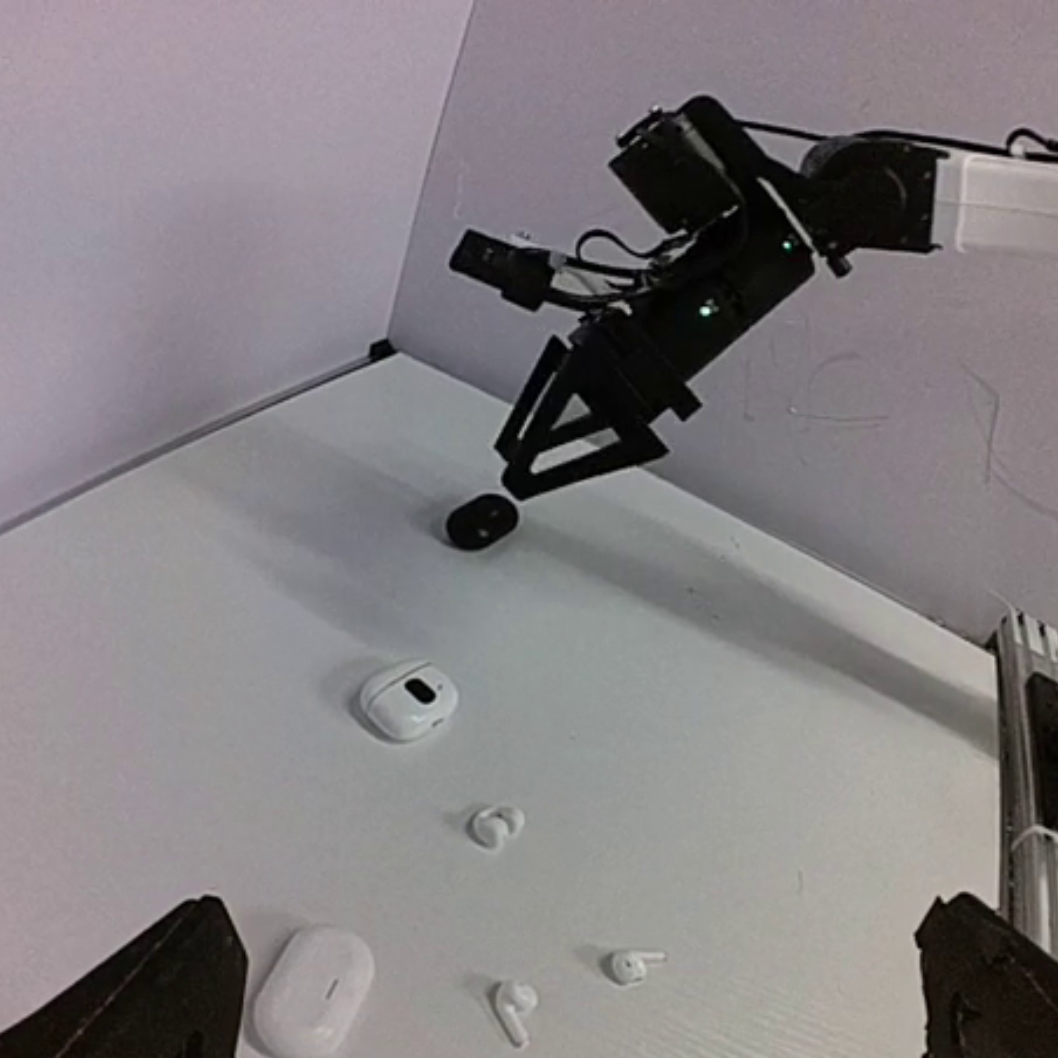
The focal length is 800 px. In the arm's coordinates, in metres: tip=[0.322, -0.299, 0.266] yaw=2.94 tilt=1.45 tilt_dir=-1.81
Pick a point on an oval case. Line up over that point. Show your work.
Oval case: pixel (312, 995)
Going straight down, the gripper lands: below the image
Offset right in the image ≈ -0.046 m
Offset up in the image ≈ 0.087 m
Image right, in the arm's axes = (cos(yaw), sin(yaw)) = (cos(2.94), sin(2.94)) = (-0.980, 0.200)
Image up, in the arm's axes = (-sin(yaw), cos(yaw)) = (-0.200, -0.980)
Move = offset right × image right + offset up × image up = -0.046 × (-0.980, 0.200) + 0.087 × (-0.200, -0.980) = (0.028, -0.094) m
New position = tip + move = (0.322, -0.299) + (0.028, -0.094) = (0.350, -0.393) m
Distance to move = √(0.028² + (-0.094)²) = 0.098 m
Lined up before the move (within 0.02 m)? 0.098 ≥ 0.02, so no
